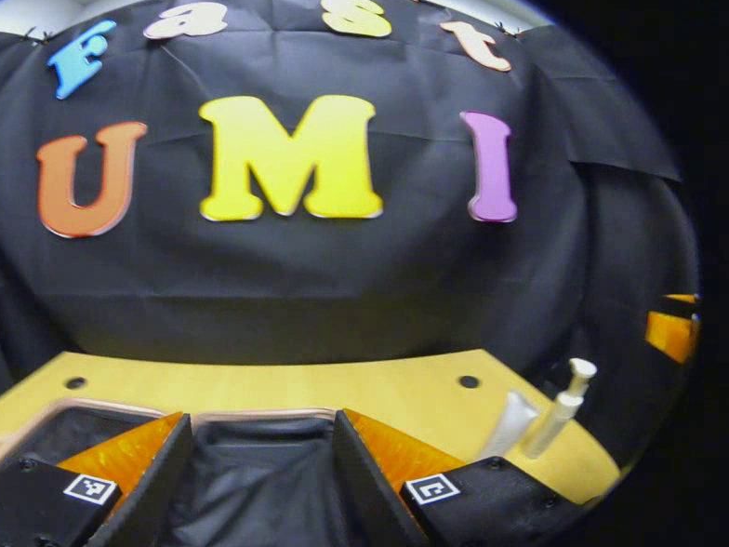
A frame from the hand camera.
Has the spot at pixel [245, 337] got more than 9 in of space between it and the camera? yes
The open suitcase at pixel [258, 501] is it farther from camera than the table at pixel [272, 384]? no
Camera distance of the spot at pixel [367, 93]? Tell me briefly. 20.3 in from the camera.
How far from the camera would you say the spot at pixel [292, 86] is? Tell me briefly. 18.6 in or so.
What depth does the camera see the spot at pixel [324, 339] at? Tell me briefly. The depth is 22.7 in.
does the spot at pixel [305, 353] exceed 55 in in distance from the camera no
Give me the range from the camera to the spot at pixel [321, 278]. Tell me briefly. I'd estimate 21.3 in.
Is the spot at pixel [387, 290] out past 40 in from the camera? no
